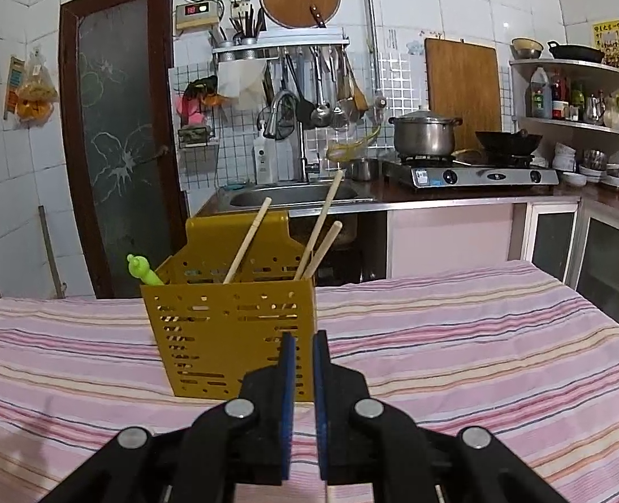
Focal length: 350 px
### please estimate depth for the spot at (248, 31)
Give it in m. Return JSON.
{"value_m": 1.30}

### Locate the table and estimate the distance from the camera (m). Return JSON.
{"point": [498, 360], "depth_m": 0.33}

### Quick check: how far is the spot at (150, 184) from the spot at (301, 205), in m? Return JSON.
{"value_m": 0.91}

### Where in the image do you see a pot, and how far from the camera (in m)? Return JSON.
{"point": [425, 133], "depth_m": 1.18}

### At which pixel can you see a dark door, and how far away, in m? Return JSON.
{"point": [120, 128], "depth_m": 1.45}

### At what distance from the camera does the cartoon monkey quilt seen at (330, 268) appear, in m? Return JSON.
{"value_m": null}

